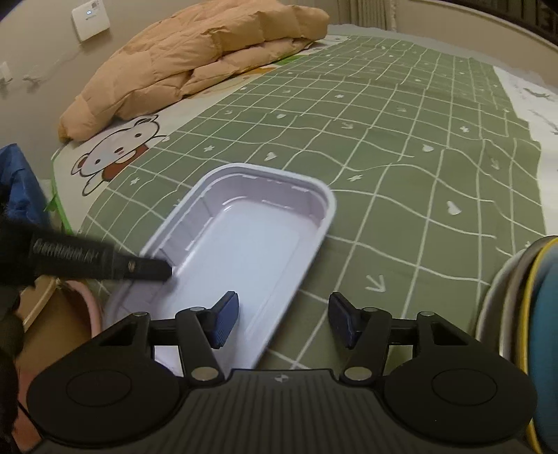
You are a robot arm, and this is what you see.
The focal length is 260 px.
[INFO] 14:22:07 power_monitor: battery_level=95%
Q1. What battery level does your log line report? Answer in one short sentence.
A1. The battery level is 95%.

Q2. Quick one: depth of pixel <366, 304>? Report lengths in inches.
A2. The depth is 6.4 inches.

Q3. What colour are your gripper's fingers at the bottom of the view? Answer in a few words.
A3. They are black.

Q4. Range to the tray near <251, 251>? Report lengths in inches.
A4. 6.9 inches, roughly.

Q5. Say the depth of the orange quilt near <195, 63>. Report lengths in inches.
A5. 18.2 inches from the camera.

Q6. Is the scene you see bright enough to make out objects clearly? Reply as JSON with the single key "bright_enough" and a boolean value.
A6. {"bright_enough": true}

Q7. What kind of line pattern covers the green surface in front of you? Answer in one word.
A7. Grid

